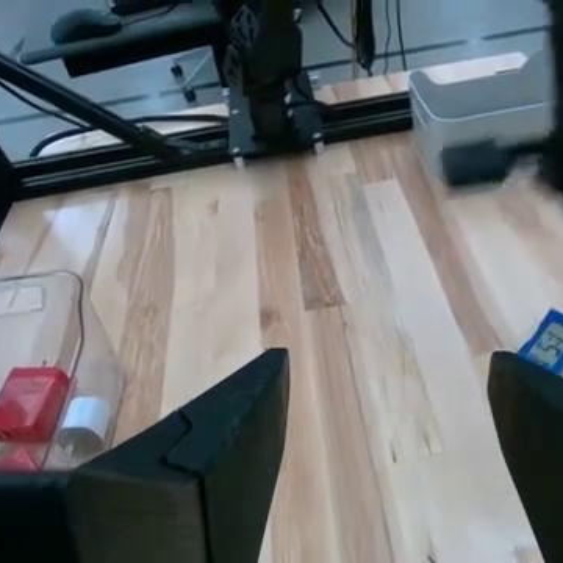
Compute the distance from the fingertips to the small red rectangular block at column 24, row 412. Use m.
0.397
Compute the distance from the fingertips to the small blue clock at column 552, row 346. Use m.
0.342
